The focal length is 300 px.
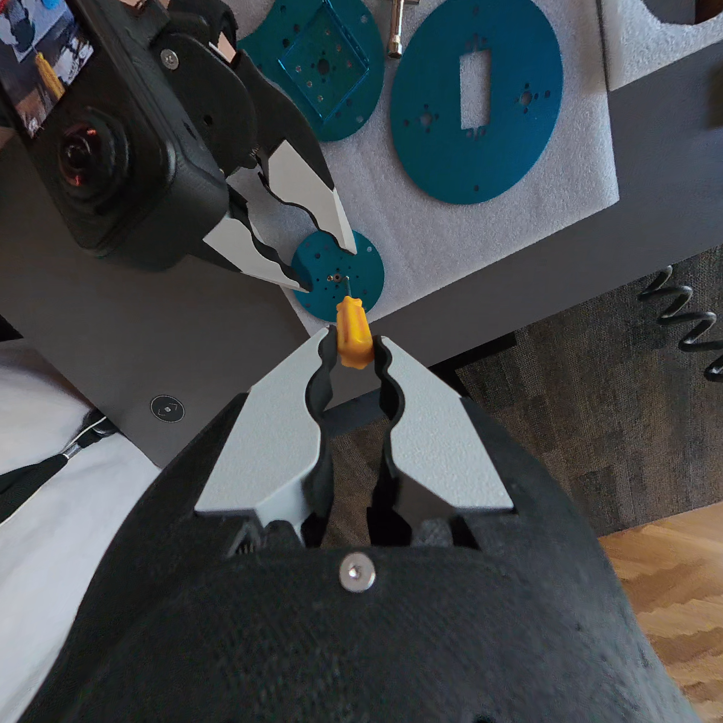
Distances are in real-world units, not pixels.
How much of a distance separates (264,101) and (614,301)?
1.240 m

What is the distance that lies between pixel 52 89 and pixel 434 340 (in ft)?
0.885

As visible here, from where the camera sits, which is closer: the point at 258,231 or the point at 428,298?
the point at 258,231

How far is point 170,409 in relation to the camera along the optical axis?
32.0cm

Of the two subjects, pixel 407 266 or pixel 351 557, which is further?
pixel 407 266

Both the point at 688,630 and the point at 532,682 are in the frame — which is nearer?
the point at 532,682

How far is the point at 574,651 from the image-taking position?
0.042 metres

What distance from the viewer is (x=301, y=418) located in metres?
0.086

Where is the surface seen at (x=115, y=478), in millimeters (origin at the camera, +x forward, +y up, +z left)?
(309, -119, 251)

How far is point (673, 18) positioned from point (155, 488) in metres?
0.384

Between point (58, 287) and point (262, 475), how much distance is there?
0.321 meters

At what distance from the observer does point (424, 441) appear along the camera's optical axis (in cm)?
7.9

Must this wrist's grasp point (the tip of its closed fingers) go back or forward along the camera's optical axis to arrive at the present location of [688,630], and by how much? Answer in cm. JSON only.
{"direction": "forward", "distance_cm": 183.1}

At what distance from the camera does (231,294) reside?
0.885 ft

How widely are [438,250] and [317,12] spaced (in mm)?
168

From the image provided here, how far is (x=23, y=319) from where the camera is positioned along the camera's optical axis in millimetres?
275

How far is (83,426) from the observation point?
309mm

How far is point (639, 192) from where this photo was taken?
9.62 inches

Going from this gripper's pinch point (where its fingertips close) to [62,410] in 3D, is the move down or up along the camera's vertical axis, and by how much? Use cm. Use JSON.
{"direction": "down", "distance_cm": 6.2}

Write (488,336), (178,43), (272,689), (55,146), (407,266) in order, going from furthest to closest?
(488,336), (407,266), (178,43), (55,146), (272,689)

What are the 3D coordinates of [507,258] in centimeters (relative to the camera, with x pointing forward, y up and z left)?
(26.4, 8.9, -12.7)

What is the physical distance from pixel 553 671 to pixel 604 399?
4.802 ft

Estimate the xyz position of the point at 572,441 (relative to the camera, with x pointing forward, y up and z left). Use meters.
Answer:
(1.264, -0.335, -0.879)

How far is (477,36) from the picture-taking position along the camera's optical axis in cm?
19.8

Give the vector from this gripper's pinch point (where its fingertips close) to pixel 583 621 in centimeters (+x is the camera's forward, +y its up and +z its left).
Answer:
(-10.6, -5.4, -3.6)

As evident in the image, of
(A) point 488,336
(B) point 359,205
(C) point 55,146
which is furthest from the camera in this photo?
(A) point 488,336

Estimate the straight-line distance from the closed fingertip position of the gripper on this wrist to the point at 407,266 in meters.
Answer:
0.136
